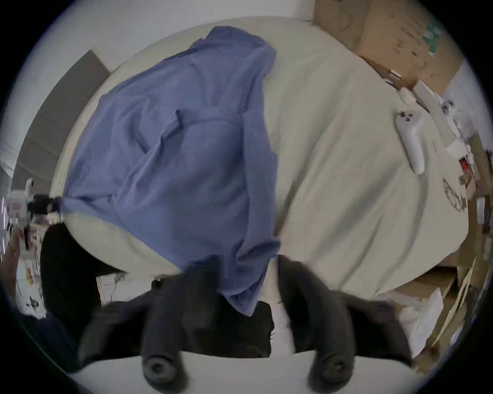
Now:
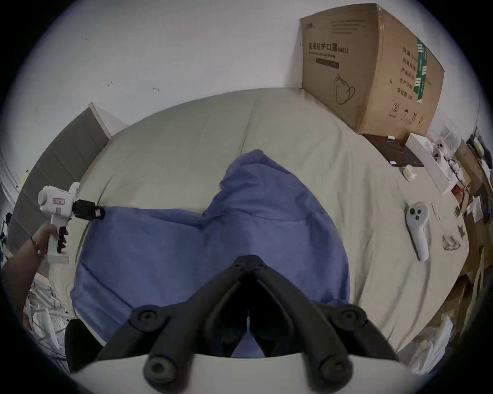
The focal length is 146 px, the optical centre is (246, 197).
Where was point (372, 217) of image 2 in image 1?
[343, 93]
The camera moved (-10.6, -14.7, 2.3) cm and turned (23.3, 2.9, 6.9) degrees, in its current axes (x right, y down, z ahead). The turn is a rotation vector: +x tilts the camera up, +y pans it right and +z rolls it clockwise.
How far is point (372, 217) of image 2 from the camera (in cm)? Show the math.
Same point in image 1: (343, 93)
Lens distortion: too large to triangulate
Estimated depth ≈ 20.8 cm
